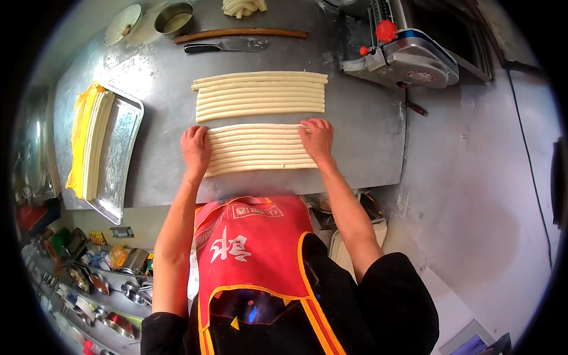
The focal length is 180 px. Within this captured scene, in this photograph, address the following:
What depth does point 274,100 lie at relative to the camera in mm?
506

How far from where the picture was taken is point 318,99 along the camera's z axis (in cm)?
53.9

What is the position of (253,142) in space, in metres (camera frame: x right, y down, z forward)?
(-0.112, -0.125, 0.542)

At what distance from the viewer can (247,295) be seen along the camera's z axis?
0.733 ft

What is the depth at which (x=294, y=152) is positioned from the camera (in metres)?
0.579

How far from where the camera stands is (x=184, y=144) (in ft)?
1.438

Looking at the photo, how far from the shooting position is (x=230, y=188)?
58.0cm

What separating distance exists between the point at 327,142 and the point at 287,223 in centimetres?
27.0

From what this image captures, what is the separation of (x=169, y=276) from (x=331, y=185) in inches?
17.39

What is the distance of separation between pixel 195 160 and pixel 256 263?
12.65 inches

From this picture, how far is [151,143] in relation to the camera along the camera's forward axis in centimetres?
45.4

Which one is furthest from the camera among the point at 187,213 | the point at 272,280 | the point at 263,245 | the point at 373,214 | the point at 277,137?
the point at 373,214

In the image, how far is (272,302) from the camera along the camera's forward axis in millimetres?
208

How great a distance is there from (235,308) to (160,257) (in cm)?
19.1

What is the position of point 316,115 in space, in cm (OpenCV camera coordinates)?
(8.9, -22.4, 56.0)

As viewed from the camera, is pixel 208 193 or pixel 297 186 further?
pixel 297 186

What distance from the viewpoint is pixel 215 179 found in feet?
1.814

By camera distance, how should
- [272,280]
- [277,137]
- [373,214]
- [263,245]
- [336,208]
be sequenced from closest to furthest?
[272,280]
[263,245]
[336,208]
[277,137]
[373,214]

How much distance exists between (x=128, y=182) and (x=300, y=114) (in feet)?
2.176

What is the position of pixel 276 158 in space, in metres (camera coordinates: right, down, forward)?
(-0.043, -0.079, 0.570)

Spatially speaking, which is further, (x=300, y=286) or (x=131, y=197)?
(x=131, y=197)

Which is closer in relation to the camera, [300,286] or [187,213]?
[300,286]

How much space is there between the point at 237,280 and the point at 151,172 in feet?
1.705
